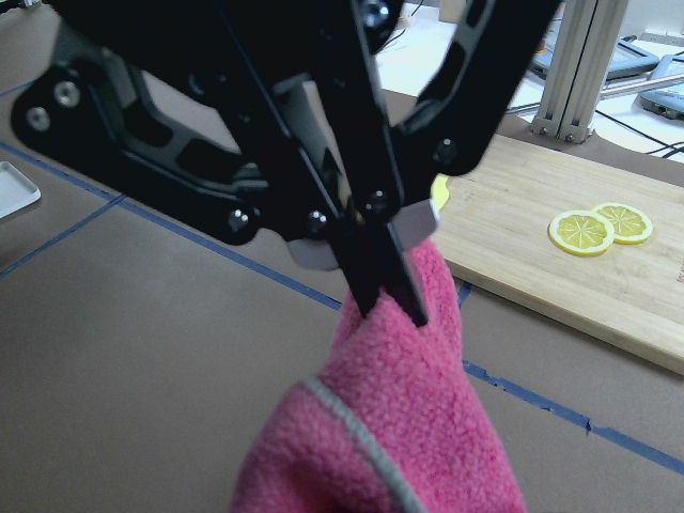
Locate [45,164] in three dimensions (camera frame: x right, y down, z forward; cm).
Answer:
(-38.6, -11.8, 63.8)

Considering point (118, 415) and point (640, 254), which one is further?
point (640, 254)

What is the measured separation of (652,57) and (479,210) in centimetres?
82.7

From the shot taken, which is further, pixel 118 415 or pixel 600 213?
pixel 600 213

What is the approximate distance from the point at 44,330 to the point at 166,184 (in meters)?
0.39

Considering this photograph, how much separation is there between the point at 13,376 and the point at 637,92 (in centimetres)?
105.0

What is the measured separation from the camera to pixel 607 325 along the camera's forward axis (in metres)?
0.40

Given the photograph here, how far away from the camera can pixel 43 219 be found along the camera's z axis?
552mm

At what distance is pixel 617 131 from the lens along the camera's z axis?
82.8 centimetres

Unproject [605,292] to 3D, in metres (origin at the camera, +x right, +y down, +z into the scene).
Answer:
(0.225, 0.032, 0.424)

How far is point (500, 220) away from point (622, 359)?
17.0 cm

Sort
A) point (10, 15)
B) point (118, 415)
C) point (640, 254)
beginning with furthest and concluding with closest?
point (10, 15) → point (640, 254) → point (118, 415)

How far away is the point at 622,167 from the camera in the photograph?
579 millimetres

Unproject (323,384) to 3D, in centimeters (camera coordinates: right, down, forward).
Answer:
(-0.6, 3.6, 13.6)

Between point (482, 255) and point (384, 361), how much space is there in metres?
0.35

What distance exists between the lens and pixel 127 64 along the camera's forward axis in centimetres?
11.7

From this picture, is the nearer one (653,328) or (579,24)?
(653,328)

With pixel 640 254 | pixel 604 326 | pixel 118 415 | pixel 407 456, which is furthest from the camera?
pixel 640 254

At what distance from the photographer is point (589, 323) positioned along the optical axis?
40.4 cm

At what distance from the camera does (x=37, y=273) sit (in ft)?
1.61

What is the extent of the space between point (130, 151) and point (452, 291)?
12.2cm

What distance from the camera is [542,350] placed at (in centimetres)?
40.2

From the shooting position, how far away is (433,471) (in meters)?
0.14
